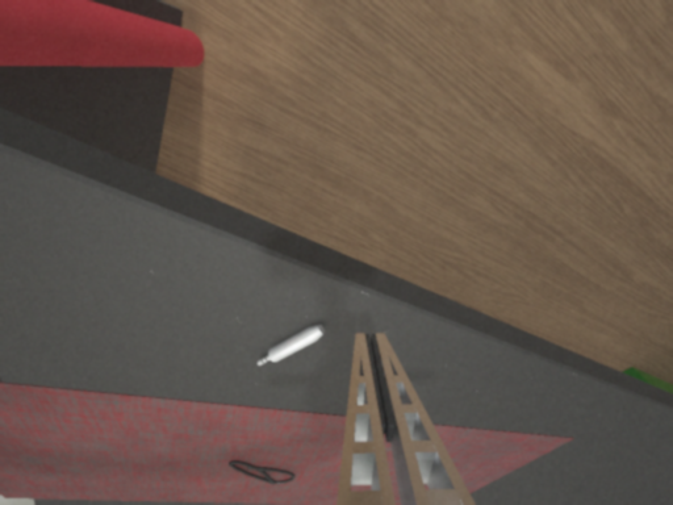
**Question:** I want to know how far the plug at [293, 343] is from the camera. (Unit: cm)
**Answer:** 16.2 cm.

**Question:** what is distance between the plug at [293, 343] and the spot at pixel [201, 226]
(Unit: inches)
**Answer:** 3.4 in.

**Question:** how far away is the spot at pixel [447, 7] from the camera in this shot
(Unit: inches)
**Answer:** 29.9 in.

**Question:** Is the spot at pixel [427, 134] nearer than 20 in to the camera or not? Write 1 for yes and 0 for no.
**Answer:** 0

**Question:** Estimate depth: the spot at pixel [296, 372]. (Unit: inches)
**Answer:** 7.7 in.

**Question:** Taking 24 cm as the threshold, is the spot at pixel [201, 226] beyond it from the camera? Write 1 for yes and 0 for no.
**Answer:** 0

